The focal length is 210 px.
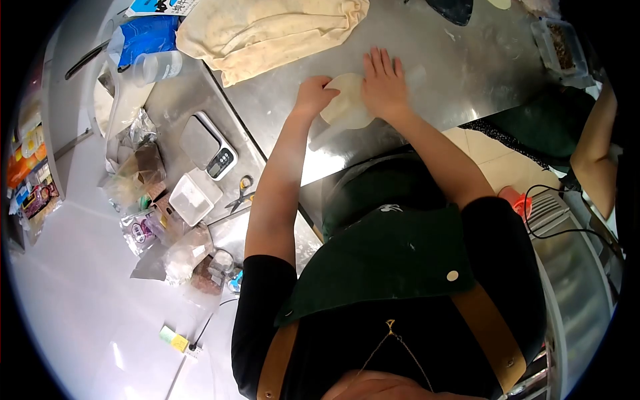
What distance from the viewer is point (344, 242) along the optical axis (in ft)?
0.850

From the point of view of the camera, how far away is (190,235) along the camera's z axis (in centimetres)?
73.4

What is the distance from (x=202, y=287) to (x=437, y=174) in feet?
3.346

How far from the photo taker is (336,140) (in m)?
0.465

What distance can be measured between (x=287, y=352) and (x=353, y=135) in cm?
42.8

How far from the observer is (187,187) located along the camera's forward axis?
2.201 ft

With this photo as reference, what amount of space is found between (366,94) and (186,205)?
2.430 ft

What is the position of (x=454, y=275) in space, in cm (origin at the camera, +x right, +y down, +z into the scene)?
(12.4, 6.7, 14.8)

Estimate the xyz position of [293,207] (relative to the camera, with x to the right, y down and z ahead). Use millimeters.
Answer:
(-43, 9, 353)

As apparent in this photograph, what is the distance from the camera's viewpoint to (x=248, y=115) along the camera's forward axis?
1.564 ft

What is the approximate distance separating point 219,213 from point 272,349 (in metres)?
0.629

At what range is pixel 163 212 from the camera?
2.191 ft

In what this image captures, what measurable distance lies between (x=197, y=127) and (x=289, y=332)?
55.2 centimetres

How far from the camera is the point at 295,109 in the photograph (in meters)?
0.337

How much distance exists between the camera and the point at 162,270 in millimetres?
531

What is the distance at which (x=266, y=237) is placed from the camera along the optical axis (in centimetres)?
30.0

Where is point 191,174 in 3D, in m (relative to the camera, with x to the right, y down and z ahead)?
(-0.393, -0.087, 0.548)
